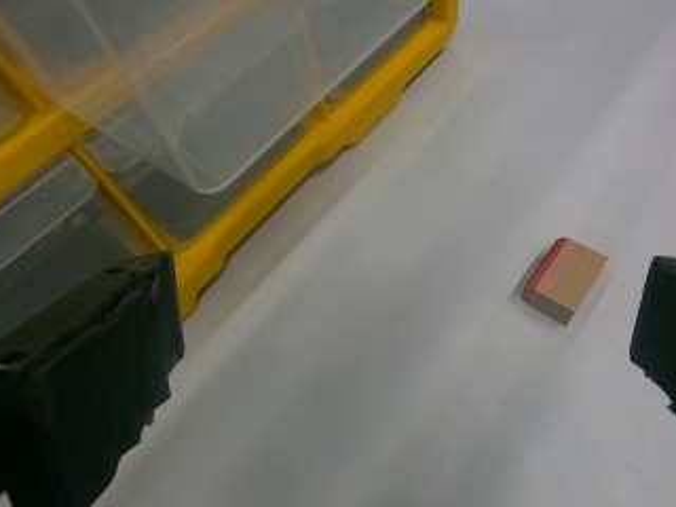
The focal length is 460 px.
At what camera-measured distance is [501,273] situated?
23.1cm

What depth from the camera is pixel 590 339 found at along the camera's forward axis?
0.205m

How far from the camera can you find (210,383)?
22.8 cm

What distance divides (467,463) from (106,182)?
7.29 inches

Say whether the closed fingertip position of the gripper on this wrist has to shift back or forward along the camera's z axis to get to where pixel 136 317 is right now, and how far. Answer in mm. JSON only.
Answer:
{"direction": "back", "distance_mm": 38}

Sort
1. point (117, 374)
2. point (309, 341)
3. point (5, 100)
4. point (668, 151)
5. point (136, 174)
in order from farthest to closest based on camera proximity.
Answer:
point (668, 151), point (309, 341), point (136, 174), point (5, 100), point (117, 374)

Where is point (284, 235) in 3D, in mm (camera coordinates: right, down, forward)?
(-31, -10, 269)

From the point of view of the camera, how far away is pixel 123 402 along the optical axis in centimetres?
7.2

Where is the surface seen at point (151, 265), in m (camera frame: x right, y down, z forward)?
(-0.033, 0.002, 0.082)

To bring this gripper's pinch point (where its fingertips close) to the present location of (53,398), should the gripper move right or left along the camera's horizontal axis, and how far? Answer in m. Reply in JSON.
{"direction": "left", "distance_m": 0.051}

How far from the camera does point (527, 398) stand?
196 mm

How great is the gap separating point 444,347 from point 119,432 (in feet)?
0.551

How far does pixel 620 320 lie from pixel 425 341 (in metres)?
0.091

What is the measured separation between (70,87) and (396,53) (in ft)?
0.721

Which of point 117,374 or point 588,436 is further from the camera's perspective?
point 588,436

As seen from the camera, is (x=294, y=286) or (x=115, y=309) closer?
(x=115, y=309)

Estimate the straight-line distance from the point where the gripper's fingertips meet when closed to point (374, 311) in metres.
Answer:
0.122

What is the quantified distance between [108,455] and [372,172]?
236mm

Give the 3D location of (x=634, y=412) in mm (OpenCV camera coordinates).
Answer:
(125, 67, 185)

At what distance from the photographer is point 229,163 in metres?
0.126

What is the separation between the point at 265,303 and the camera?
24.7 cm

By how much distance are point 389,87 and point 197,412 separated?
22.3cm

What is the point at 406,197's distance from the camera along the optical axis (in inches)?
10.59

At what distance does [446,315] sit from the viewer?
224 mm

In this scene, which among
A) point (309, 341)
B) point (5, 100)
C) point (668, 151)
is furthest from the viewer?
point (668, 151)

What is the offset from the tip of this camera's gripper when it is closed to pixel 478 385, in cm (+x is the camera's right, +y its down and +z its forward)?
(4.8, 5.2, 9.1)

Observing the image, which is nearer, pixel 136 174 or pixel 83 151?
pixel 83 151
